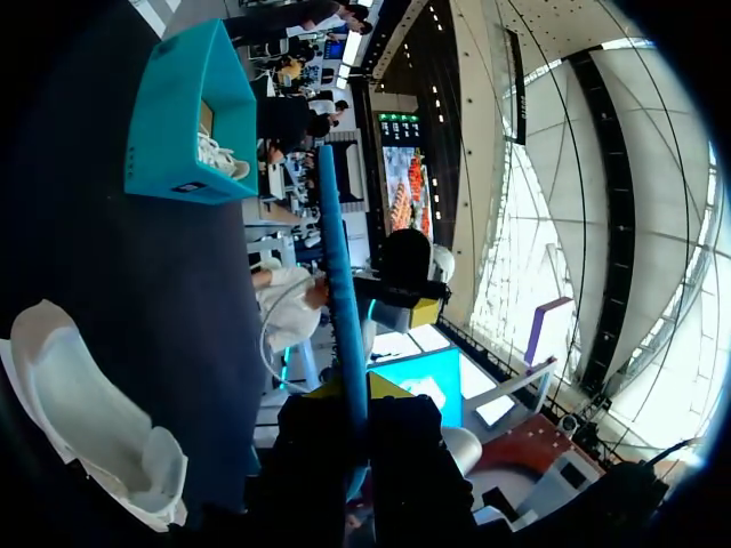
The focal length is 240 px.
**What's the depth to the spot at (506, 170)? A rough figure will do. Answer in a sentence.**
The spot at (506, 170) sits about 4.7 m away.

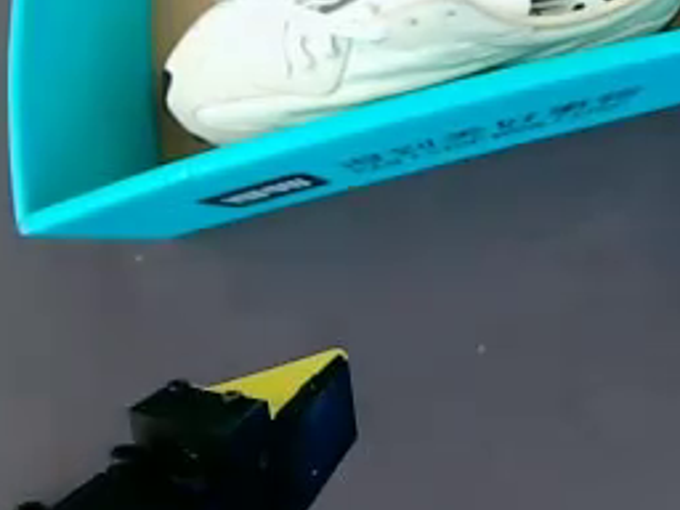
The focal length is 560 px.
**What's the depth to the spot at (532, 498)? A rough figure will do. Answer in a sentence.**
The spot at (532, 498) sits about 0.3 m away.

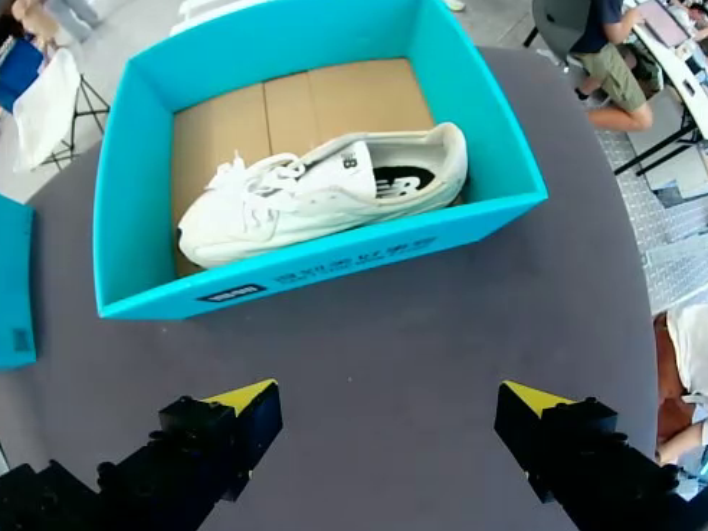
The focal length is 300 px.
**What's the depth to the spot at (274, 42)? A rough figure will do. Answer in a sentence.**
The spot at (274, 42) sits about 0.3 m away.

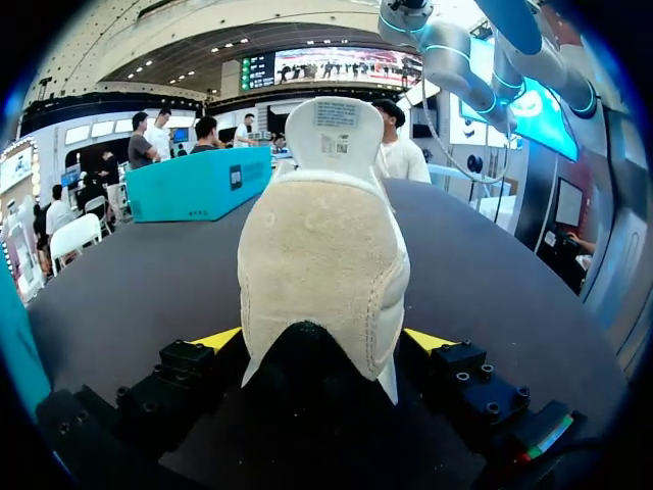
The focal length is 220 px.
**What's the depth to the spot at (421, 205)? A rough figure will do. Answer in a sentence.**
The spot at (421, 205) sits about 0.5 m away.

